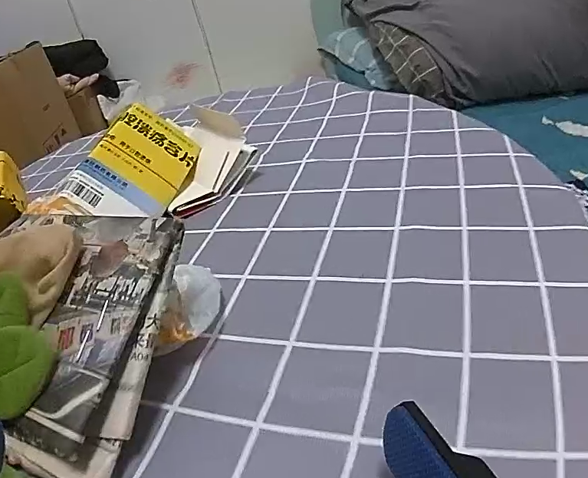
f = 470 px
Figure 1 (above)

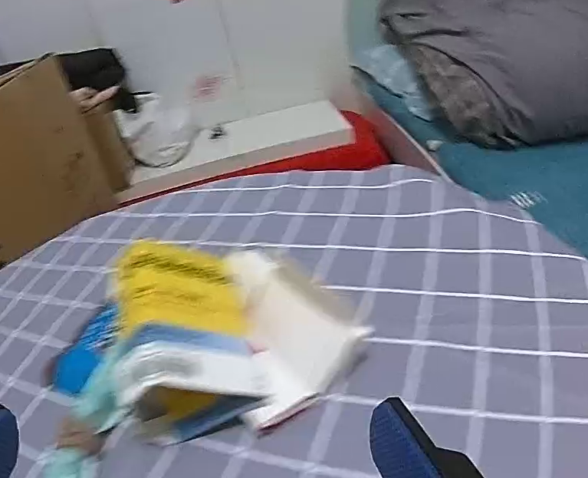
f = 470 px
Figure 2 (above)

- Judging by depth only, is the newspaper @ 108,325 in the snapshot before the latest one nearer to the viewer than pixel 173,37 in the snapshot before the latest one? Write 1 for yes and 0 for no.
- 1
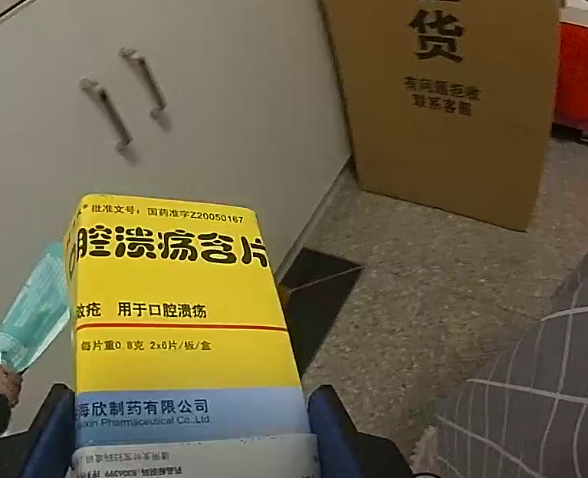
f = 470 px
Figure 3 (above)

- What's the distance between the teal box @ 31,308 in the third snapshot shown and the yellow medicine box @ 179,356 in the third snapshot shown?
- 114mm
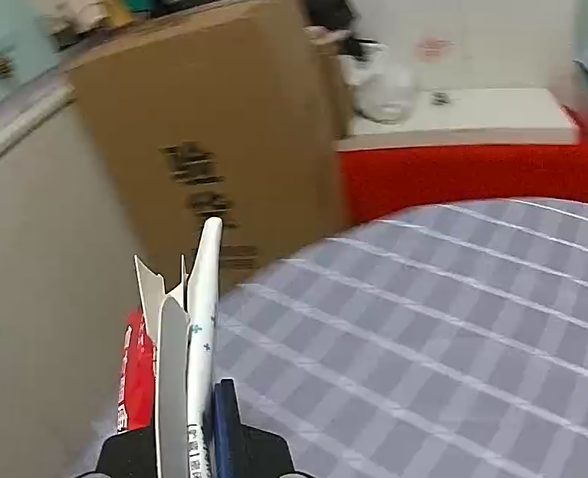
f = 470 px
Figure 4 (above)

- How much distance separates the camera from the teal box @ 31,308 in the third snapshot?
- 180mm
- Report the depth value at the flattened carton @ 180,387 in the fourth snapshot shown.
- 92mm
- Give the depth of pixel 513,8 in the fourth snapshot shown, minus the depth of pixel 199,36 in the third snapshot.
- 596mm
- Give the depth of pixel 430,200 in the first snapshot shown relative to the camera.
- 243mm
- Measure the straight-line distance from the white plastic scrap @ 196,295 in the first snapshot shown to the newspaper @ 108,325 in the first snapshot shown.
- 68mm
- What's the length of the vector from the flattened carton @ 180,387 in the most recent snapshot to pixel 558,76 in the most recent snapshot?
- 1604mm
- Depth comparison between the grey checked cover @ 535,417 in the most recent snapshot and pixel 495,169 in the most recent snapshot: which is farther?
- Pixel 495,169 in the most recent snapshot
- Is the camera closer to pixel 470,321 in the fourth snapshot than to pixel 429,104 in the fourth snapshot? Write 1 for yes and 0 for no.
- 1
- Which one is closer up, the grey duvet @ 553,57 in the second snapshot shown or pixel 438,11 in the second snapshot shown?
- The grey duvet @ 553,57 in the second snapshot shown
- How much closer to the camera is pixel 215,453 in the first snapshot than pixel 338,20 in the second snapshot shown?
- 1280mm
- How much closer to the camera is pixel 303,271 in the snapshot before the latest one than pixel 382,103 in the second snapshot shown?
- 288mm
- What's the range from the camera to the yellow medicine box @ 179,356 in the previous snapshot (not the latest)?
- 105mm
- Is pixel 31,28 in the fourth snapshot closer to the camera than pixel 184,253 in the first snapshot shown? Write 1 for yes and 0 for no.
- 0
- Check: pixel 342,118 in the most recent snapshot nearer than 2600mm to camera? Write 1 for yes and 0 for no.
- 1
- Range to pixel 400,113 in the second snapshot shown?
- 1243mm
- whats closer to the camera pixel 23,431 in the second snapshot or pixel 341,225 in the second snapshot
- Pixel 23,431 in the second snapshot
